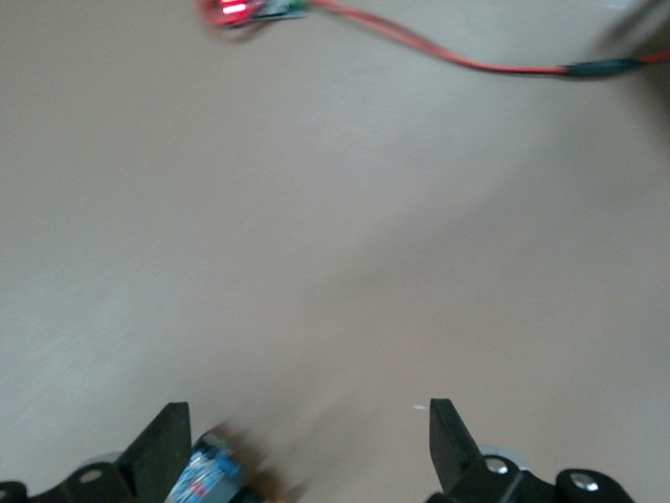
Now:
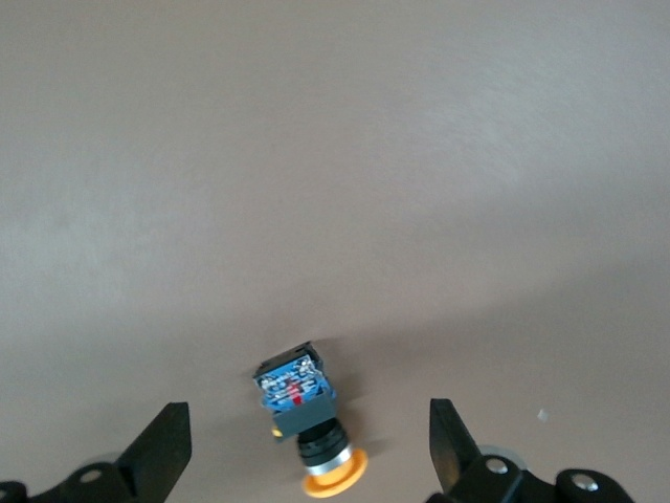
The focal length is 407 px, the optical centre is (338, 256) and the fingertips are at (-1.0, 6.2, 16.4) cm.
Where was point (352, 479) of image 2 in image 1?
out of view
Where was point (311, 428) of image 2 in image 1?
out of view
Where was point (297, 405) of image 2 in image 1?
[203, 495]
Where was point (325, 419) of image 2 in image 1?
[232, 496]
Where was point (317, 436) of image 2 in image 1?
out of view
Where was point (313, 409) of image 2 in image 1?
[217, 493]
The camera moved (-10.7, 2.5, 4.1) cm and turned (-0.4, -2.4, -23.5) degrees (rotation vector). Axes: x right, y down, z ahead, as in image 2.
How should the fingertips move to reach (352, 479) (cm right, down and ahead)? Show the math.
Same point in image 1: out of view, so can't triangulate
Estimated depth ≈ 22.3 cm
Right of the camera = (x - centre x) × depth / focal length = (352 - 338) × 22.3 / 407 = 0.8 cm
Down from the camera = (y - centre y) × depth / focal length = (479 - 256) × 22.3 / 407 = 12.2 cm
From the fingertips = (right, down, depth) - fingertips = (0.8, 12.2, 22.3) - (-1.0, 6.2, 16.4) = (1.8, 6.0, 5.9) cm
Between the fingers? no
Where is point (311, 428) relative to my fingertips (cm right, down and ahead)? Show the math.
Same point in image 1: out of view, so can't triangulate
Estimated depth ≈ 22.6 cm
Right of the camera = (x - centre x) × depth / focal length = (311 - 338) × 22.6 / 407 = -1.5 cm
Down from the camera = (y - centre y) × depth / focal length = (428 - 256) × 22.6 / 407 = 9.6 cm
From the fingertips = (right, down, depth) - fingertips = (-1.5, 9.6, 22.6) - (-1.0, 6.2, 16.4) = (-0.5, 3.4, 6.2) cm
Between the fingers? no
